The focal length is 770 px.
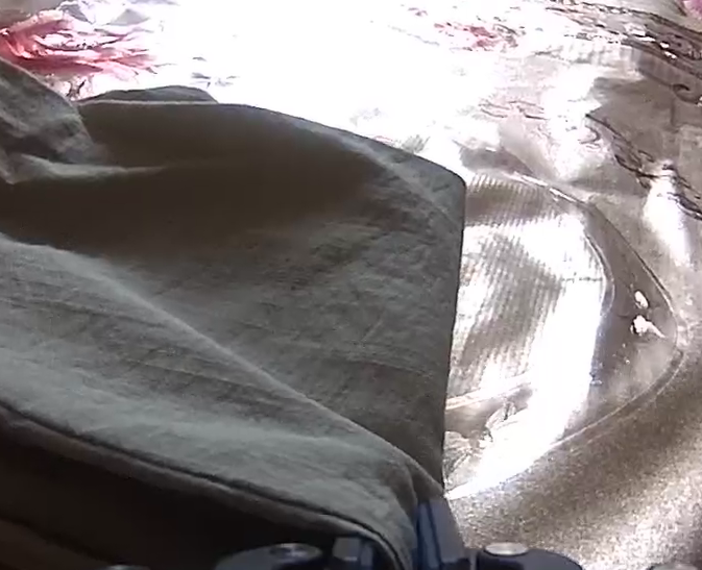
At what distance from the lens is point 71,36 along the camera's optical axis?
15.85 inches

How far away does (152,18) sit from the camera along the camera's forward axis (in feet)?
1.49

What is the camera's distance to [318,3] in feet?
1.81

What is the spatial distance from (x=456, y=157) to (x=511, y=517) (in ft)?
0.72

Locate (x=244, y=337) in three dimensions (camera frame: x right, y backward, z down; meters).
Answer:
(-0.024, -0.174, 0.012)

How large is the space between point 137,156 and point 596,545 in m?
0.16

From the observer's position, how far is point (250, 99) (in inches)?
14.80

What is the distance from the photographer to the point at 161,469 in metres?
0.12

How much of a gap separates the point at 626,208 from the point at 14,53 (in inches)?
13.03

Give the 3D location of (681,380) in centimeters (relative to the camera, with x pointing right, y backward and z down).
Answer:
(10.6, -23.1, 3.0)

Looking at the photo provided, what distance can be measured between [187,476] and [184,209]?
0.347 ft

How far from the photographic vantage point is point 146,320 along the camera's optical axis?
154mm

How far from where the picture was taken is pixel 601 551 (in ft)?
0.53

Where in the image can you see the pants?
(4, 247)

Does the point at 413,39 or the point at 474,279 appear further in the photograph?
the point at 413,39

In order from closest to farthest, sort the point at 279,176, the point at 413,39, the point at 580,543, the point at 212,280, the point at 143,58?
the point at 580,543 → the point at 212,280 → the point at 279,176 → the point at 143,58 → the point at 413,39

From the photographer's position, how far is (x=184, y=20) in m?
0.46

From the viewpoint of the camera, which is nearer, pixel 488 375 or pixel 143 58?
pixel 488 375
